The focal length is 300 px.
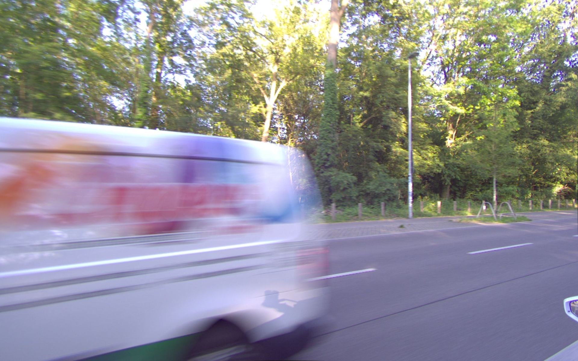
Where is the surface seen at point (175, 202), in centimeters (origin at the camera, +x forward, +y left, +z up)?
(173, 67, -11)

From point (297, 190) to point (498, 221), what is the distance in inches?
595

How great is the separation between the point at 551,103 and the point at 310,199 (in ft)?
104

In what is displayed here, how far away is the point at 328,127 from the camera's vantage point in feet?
61.0

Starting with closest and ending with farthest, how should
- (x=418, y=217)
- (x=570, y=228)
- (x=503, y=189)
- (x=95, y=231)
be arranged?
(x=95, y=231) < (x=570, y=228) < (x=418, y=217) < (x=503, y=189)

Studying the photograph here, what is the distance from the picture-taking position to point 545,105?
80.9 ft

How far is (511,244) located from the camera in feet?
26.7

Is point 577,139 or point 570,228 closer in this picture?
point 570,228

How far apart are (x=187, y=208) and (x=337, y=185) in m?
1.18

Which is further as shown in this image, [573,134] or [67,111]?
[573,134]

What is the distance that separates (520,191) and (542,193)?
5.35 ft

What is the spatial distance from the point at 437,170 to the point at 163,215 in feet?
81.1

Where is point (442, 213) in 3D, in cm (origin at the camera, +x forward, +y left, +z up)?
(1840, -939, -184)

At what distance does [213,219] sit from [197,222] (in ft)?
0.32

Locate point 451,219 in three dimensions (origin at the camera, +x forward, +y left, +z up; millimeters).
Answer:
(15121, -8181, -1794)

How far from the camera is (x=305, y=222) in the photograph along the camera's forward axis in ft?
6.98

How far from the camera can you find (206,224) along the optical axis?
178cm

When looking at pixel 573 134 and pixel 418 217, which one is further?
pixel 573 134

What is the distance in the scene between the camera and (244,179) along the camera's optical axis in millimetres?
1984

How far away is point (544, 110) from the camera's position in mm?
24149

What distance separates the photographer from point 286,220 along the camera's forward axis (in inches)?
81.4

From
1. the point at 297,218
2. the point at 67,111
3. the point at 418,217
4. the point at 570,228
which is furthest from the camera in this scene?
the point at 418,217

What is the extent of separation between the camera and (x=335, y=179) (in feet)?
7.93
